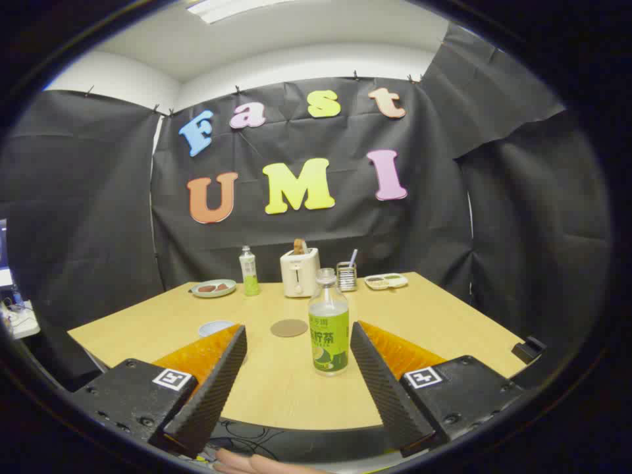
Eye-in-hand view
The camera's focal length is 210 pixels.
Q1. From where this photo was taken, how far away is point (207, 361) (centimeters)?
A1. 8.4 cm

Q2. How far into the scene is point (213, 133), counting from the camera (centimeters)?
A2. 100.8 cm

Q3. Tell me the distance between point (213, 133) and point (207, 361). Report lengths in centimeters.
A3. 132.7 cm

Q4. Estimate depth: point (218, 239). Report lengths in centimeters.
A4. 100.4 cm

